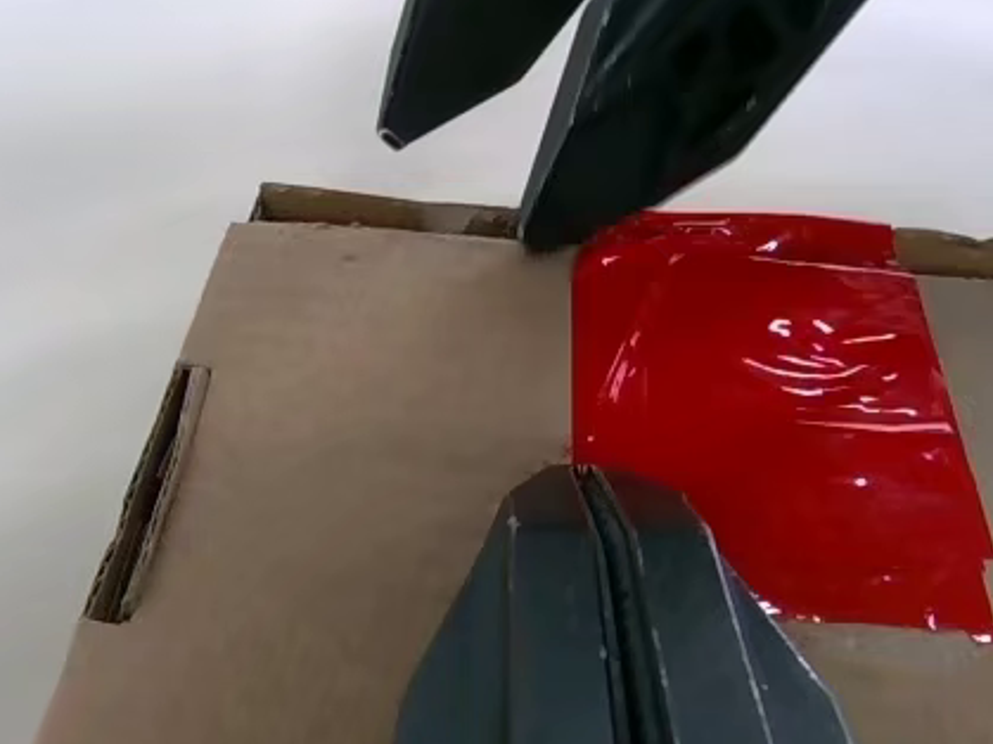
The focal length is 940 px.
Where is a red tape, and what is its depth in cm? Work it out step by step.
Location: (754, 356)
Endpoints: (574, 427), (956, 427)
Size in the image = 956 - 574 = 382 px
Actual size ≈ 4.6 cm
Distance = focal length * actual size / size in the image = 940 * 4.6 / 382 = 11.3 cm
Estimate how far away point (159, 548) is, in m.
0.10
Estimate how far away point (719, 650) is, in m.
0.06
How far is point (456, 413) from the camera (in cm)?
11.1
